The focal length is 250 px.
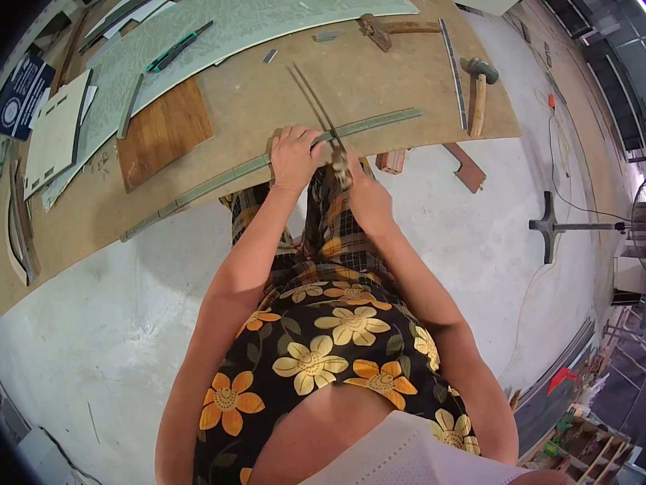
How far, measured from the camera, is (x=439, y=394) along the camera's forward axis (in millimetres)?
195

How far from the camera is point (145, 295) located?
875 mm

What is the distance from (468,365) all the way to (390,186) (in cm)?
90.0

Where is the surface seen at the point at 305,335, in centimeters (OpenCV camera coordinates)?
(-2.0, 9.7, 25.1)

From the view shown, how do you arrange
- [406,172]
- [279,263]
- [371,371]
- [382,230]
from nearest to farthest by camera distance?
[371,371], [382,230], [279,263], [406,172]

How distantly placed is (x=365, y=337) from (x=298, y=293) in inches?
6.28

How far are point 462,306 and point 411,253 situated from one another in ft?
3.066

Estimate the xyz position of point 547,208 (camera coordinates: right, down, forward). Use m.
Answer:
(1.413, -0.219, 1.091)

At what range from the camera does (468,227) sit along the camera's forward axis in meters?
1.069

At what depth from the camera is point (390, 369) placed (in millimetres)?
217

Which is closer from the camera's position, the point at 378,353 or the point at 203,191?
the point at 378,353

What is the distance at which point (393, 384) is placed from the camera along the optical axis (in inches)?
7.91

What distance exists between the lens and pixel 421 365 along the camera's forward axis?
0.771ft

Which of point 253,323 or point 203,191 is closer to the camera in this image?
point 253,323

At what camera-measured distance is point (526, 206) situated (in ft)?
3.604

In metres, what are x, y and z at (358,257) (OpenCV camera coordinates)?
(0.066, 0.028, 0.461)

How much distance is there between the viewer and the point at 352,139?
0.457 metres

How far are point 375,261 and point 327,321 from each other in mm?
218

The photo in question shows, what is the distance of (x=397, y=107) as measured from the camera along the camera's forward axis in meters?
0.459

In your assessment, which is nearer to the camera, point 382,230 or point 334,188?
point 382,230

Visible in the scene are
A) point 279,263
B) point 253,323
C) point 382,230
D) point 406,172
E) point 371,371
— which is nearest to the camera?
point 371,371

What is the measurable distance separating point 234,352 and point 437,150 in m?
1.160

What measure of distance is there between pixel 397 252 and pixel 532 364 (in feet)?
5.520
